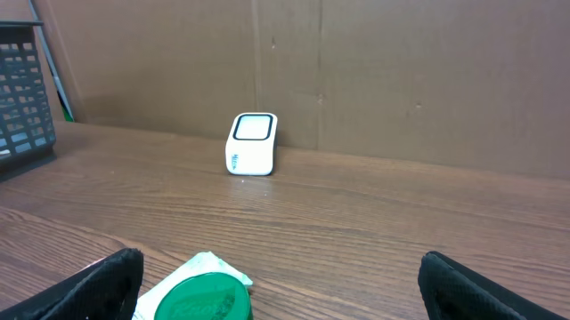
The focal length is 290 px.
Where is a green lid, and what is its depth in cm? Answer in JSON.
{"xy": [208, 297], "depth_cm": 20.9}
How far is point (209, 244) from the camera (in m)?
0.380
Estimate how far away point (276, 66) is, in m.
0.616
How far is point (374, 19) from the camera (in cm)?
51.2
